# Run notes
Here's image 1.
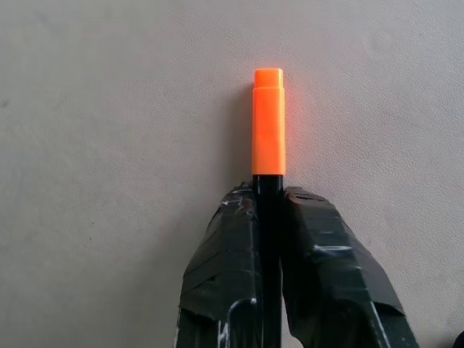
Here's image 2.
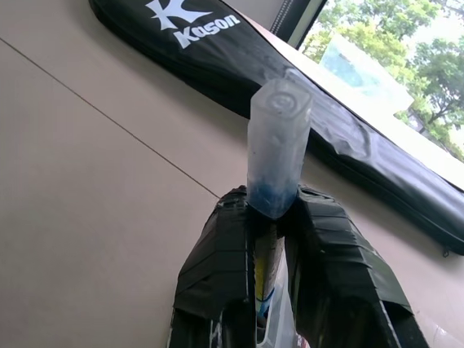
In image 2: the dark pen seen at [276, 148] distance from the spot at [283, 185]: 10 mm.
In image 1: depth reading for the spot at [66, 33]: 105 mm.
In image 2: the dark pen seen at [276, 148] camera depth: 71 mm.
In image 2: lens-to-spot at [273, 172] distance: 74 mm.
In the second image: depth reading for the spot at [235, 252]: 65 mm.
